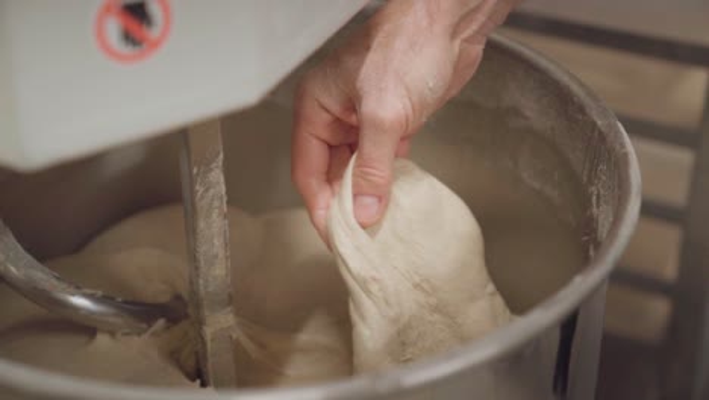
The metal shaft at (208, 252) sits 0.970 m from the camera.
